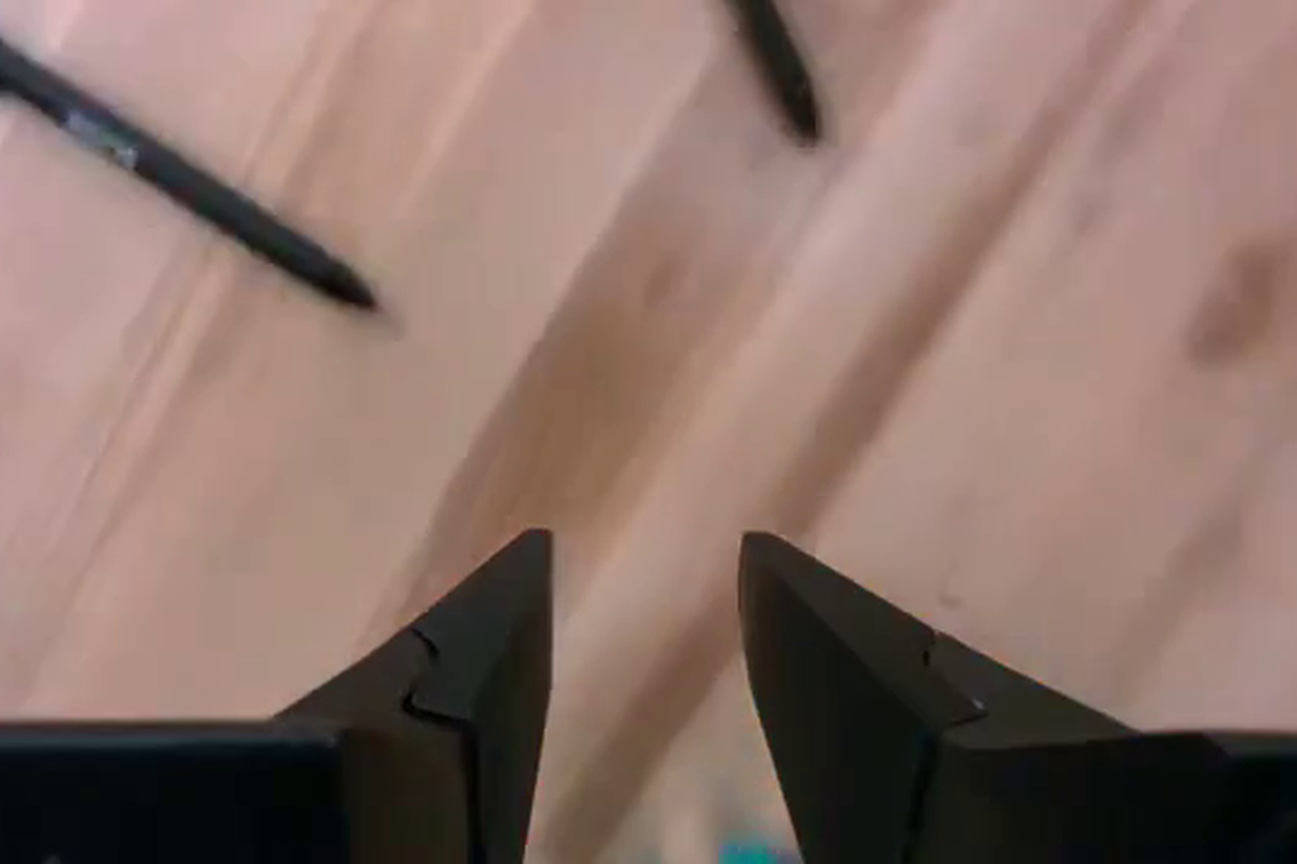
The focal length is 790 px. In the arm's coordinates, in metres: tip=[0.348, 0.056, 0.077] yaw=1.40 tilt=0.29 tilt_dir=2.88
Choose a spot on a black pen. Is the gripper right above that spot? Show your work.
Black pen: at (81, 112)
Going straight down, the gripper lands at: (620, 487)
Error right in the picture ≈ -0.131 m
Error up in the picture ≈ 0.092 m
Picture right, in the arm's axes = (cos(yaw), sin(yaw)) = (cos(1.40), sin(1.40)) = (0.170, 0.985)
Picture up, in the arm's axes = (-sin(yaw), cos(yaw)) = (-0.985, 0.170)
Move = error right * picture right + error up * picture up = -0.131 * (0.170, 0.985) + 0.092 * (-0.985, 0.170) = (-0.113, -0.113) m
Target = tip + move = (0.348, 0.056) + (-0.113, -0.113) = (0.235, -0.057) m
Length of the move = sqrt((-0.113)^2 + (-0.113)^2) = 0.160 m
Lined up (within 0.02 m)? 0.160 >= 0.02, so no
